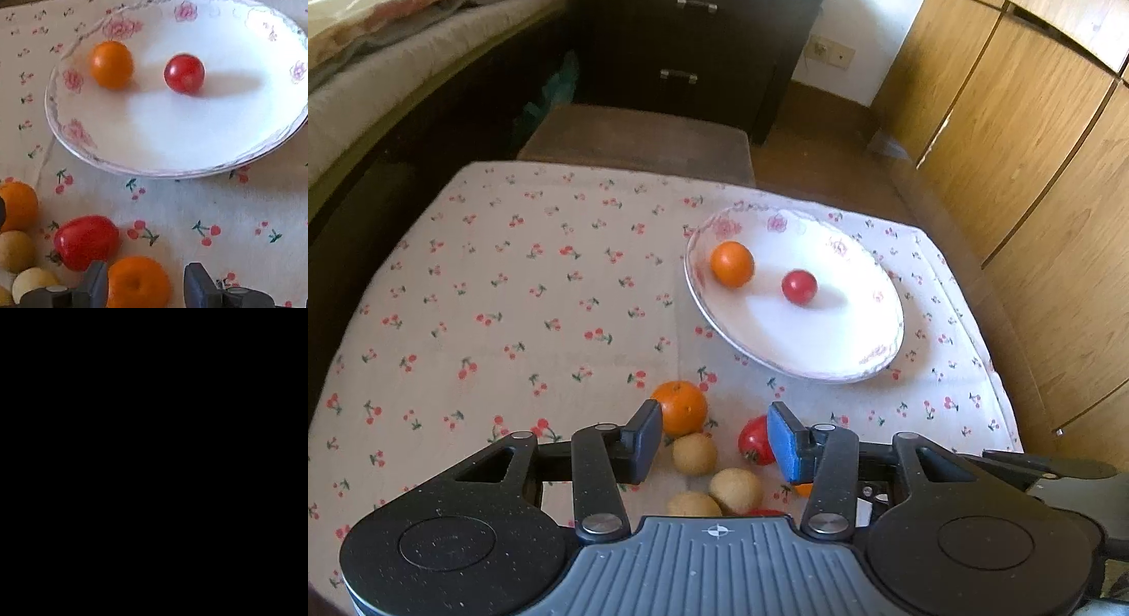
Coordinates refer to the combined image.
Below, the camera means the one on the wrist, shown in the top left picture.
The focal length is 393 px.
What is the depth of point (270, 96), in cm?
25.2
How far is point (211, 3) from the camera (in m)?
0.296
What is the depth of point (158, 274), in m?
0.192
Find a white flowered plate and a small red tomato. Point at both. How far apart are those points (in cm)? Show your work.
White flowered plate: pixel (193, 141), depth ≈ 24.9 cm
Small red tomato: pixel (183, 73), depth ≈ 25.9 cm
Offset across the image ≈ 4.8 cm
Depth offset = 25.9 - 24.9 = 1.0 cm
Distance = √(offset across the image² + depth offset²) = √(4.8² + 1.0²) = 4.9 cm
